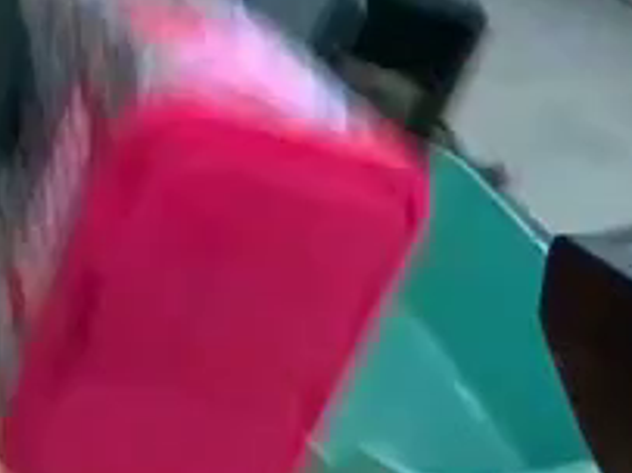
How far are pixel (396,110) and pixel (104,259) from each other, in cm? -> around 15.2 centimetres
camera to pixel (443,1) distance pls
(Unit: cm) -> around 25.6 centimetres
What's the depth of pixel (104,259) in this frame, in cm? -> around 12.6 centimetres
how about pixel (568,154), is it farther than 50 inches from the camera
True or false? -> true
